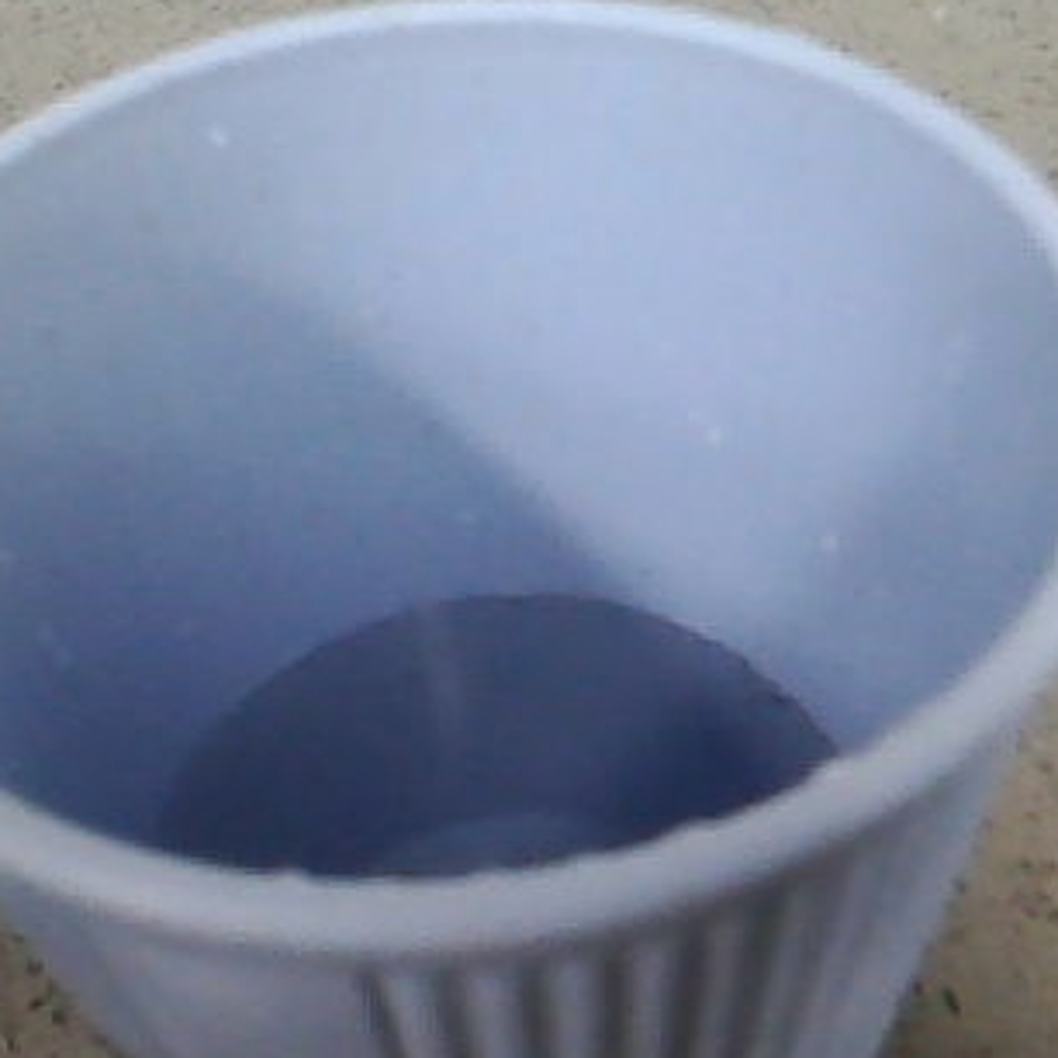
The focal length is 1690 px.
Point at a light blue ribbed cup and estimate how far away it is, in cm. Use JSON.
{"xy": [350, 316], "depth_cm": 14.2}
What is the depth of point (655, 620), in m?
0.161
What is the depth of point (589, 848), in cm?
16.6
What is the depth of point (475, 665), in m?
0.165
